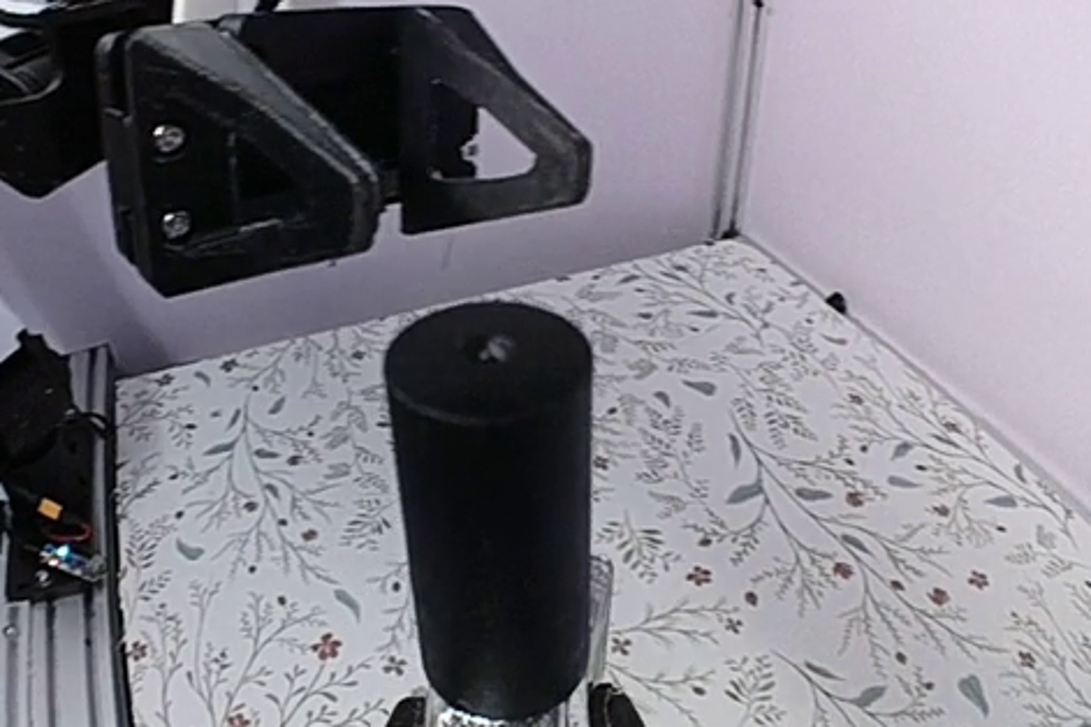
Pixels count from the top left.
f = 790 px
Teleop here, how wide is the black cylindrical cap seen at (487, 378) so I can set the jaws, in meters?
0.013 meters.
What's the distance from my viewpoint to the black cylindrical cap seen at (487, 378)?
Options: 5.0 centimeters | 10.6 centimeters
5.0 centimeters
